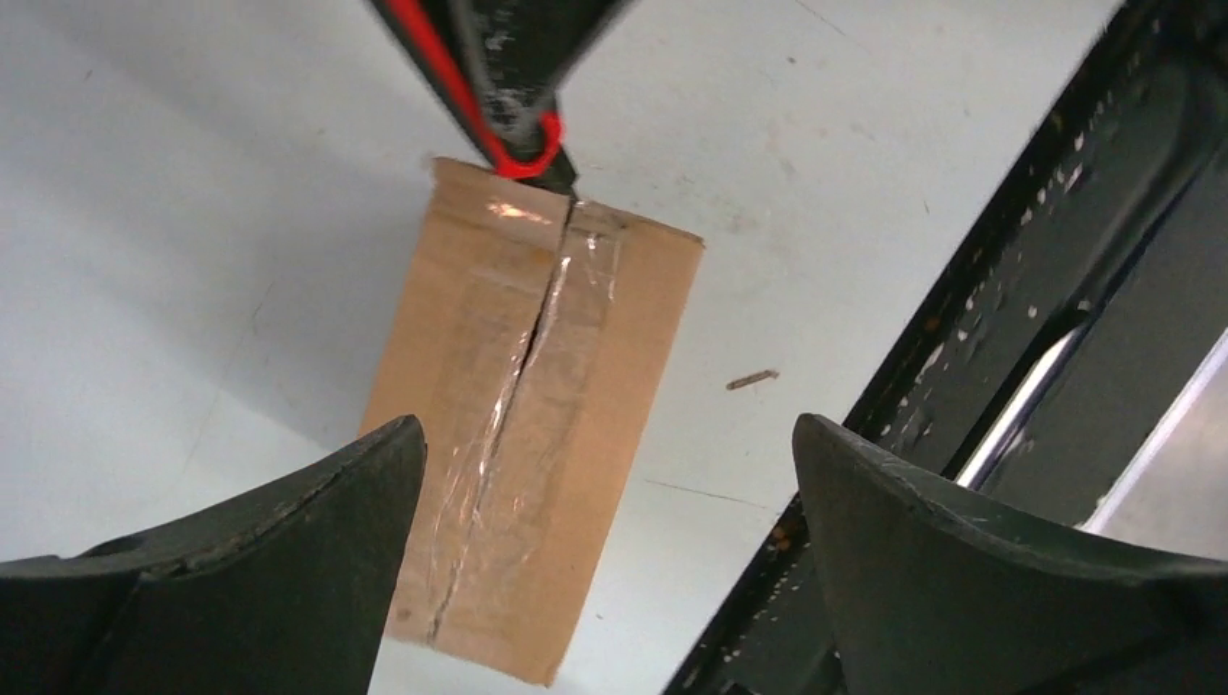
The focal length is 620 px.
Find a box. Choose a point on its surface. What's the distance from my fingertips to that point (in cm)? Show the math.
Where the fingertips would meet: at (608, 423), depth ≈ 14.9 cm
Box: at (548, 285), depth ≈ 21.7 cm
Forward = object depth − fingertip depth = 21.7 − 14.9 = 6.8 cm
Right of the fingertips ≈ -2.2 cm
Down from the fingertips ≈ -4.0 cm
Total distance = √(forward² + right² + down²) = √(6.8² + (-2.2)² + (-4.0)²) = 8.2 cm
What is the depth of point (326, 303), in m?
0.348
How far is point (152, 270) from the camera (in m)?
0.351
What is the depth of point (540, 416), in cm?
22.2
